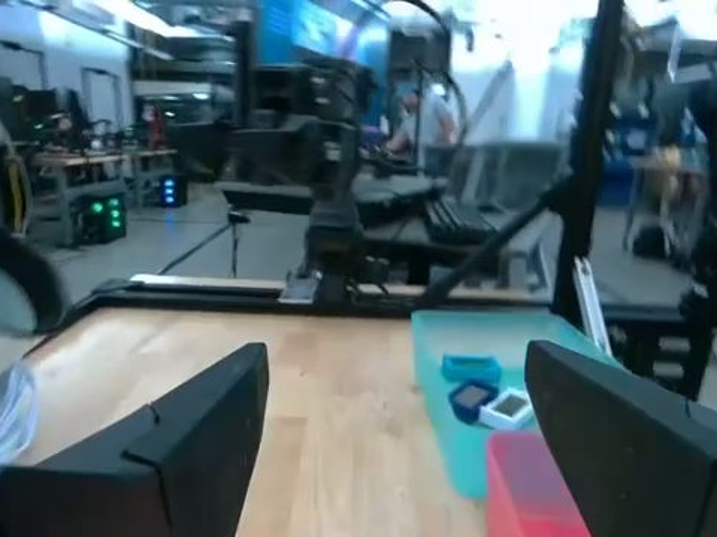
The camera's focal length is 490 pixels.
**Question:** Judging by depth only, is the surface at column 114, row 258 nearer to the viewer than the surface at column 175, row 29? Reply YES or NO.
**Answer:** YES.

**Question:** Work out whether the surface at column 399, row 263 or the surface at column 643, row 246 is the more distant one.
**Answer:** The surface at column 643, row 246.

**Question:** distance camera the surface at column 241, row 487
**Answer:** About 0.3 feet.

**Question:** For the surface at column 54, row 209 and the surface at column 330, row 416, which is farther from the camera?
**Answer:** The surface at column 54, row 209.

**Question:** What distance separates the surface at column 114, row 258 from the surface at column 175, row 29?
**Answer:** About 8.2 feet.

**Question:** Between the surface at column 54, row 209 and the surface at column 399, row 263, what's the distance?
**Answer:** About 14.4 feet.

